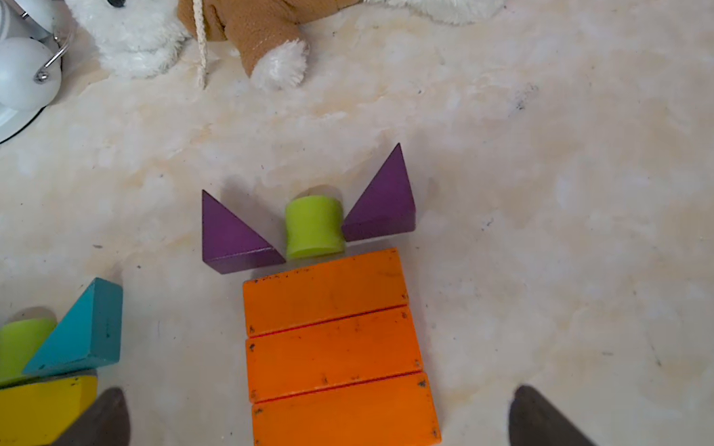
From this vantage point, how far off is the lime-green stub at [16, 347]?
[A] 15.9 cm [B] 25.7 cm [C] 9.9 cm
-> B
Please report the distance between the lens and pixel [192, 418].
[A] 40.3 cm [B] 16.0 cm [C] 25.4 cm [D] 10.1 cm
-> C
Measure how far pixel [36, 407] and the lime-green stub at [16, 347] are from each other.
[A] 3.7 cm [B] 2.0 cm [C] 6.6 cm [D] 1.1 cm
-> A
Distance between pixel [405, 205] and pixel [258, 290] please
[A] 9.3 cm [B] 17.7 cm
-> A
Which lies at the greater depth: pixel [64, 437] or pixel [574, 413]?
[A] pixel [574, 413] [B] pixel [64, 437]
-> A
